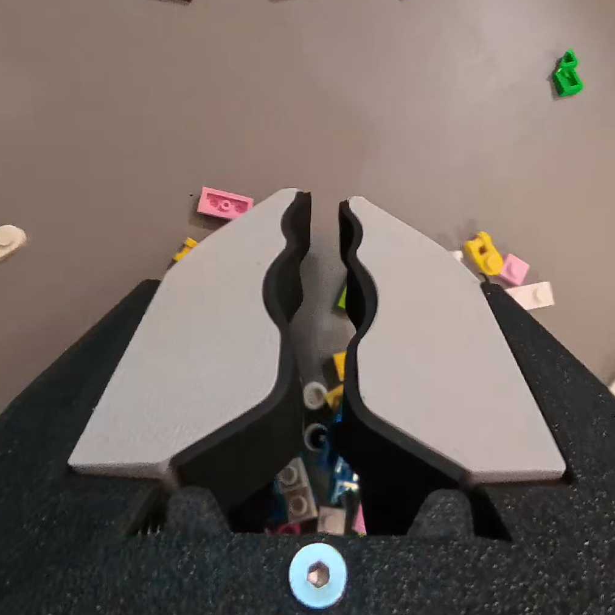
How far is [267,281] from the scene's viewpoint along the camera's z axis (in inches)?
3.70

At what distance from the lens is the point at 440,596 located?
5.2 centimetres

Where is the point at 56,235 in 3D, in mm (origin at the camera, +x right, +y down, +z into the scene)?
(-76, -24, 150)

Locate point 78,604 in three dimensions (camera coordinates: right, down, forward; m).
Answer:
(-0.022, 0.027, 0.053)

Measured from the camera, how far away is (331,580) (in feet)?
0.18

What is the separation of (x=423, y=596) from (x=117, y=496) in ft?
0.12

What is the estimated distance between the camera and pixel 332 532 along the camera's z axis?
0.15m

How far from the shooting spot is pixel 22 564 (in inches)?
2.34

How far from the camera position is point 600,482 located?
65 millimetres

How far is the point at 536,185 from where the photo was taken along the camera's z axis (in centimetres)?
16.5

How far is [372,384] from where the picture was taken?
76mm

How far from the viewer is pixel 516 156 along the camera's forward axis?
0.539 ft

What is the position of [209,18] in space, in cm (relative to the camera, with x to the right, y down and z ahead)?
(-3.3, -9.9, 15.3)
